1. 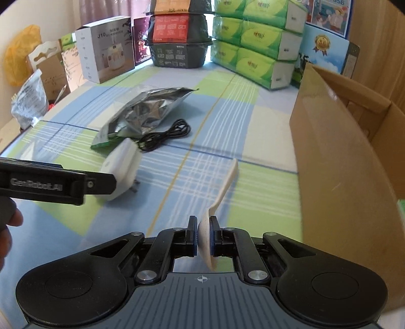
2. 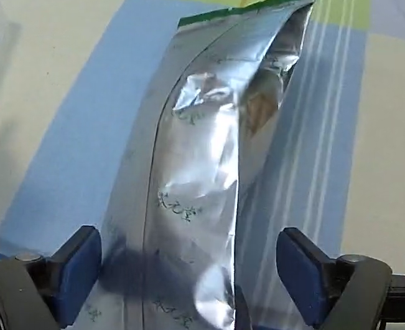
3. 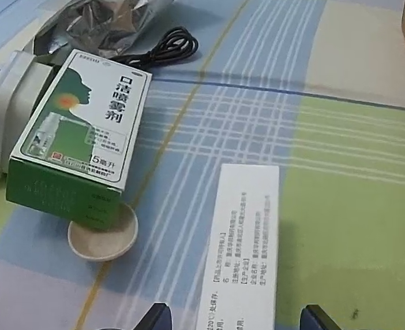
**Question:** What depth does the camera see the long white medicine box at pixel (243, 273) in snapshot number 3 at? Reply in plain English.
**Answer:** Roughly 5.3 inches.

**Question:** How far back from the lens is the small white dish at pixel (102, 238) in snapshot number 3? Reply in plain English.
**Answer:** That's 8.0 inches.

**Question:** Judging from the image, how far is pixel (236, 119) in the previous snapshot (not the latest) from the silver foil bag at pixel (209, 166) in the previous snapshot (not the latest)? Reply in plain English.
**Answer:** 0.7 inches

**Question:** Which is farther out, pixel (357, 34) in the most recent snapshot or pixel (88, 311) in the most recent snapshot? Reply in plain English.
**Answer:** Pixel (357, 34) in the most recent snapshot, it's more distant.

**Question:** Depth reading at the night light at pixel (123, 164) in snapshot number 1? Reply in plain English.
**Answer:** Its depth is about 7.3 inches.

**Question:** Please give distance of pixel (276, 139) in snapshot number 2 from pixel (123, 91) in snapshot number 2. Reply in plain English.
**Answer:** ~3.2 inches

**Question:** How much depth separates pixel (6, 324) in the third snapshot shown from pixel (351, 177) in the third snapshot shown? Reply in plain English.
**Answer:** About 2.1 inches.

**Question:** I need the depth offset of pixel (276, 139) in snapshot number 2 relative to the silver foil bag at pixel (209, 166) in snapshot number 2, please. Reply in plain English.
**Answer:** Around 4.0 inches deeper.

